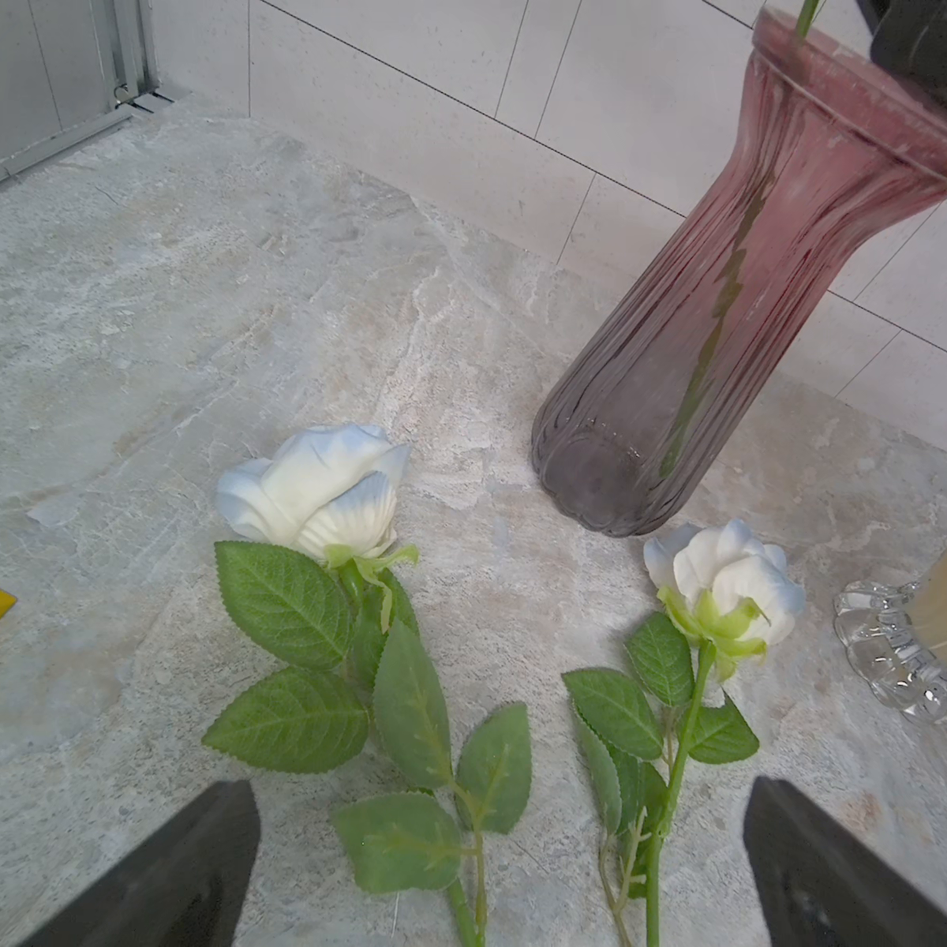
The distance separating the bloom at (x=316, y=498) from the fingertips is 0.139 meters.
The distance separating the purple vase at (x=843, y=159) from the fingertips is 0.220 meters.
